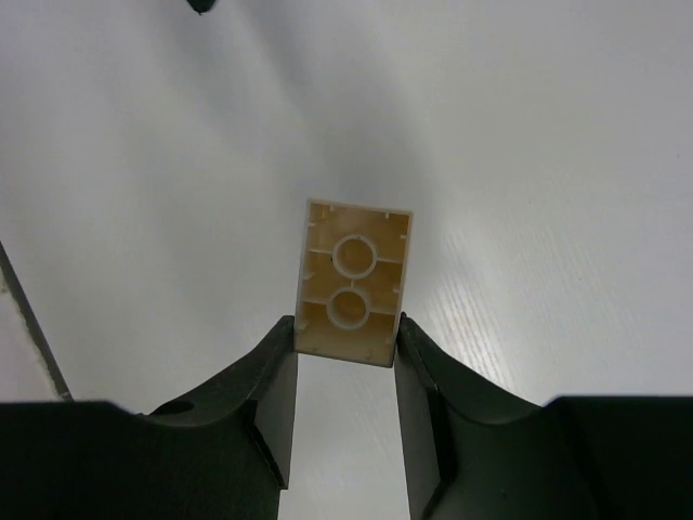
1. Camera-to-surface at (505, 289) range?
[A] 30.6 cm
[B] 18.4 cm
[A] 30.6 cm
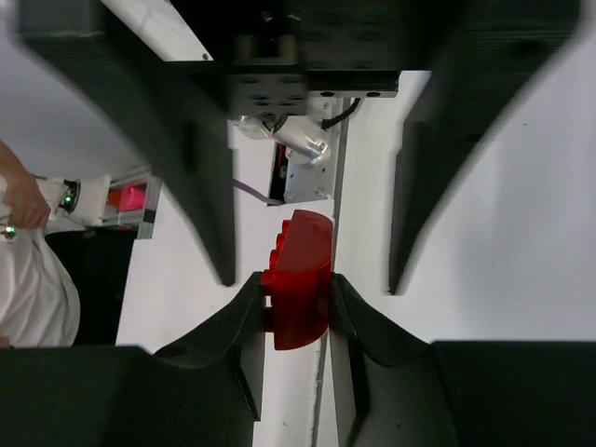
2. Camera-to-surface at (20, 321) range?
[A] 92.9 cm
[B] 163.2 cm
[C] 286.7 cm
[D] 503.4 cm
[A] 92.9 cm
